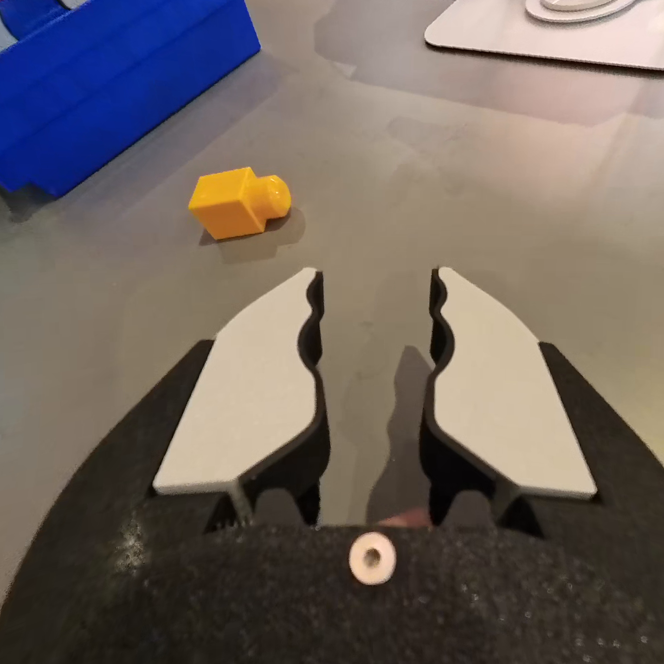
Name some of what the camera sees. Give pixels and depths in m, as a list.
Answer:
- yellow block (235, 202): 0.234 m
- white stand (583, 14): 0.246 m
- grey table (558, 216): 0.186 m

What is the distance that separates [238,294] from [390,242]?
3.89 inches

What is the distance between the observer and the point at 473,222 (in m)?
0.20

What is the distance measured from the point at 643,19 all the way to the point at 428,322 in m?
0.29

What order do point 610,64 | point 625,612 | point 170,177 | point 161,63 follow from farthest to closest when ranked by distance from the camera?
point 161,63 → point 170,177 → point 610,64 → point 625,612

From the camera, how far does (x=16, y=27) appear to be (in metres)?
0.43

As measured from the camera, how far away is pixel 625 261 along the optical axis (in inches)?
6.40

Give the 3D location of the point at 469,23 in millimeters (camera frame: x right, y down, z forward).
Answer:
(123, -277, 298)

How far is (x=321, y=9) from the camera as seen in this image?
41.5cm

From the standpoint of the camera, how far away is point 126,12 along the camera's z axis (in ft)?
1.04

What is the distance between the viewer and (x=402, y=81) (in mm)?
295

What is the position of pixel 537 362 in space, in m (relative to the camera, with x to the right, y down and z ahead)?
(0.048, 0.007, 0.082)

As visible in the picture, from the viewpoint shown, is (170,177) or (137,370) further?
(170,177)

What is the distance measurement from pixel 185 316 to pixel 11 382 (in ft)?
0.39

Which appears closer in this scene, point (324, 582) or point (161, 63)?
point (324, 582)

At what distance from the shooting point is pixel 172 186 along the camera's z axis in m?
0.32

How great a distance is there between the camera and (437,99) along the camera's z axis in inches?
10.55

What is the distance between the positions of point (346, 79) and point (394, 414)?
0.31m
